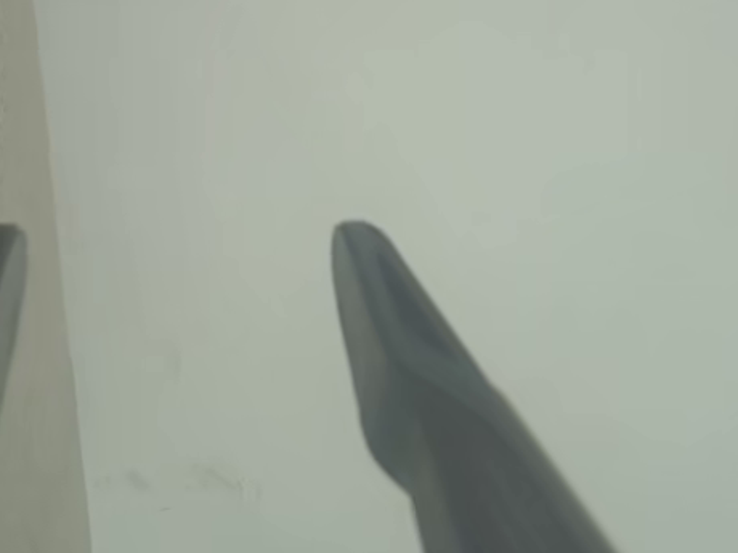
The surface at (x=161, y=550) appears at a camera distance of 1019 mm.
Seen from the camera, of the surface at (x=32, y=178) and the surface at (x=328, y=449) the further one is the surface at (x=328, y=449).
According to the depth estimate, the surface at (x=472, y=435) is 78 mm from the camera.
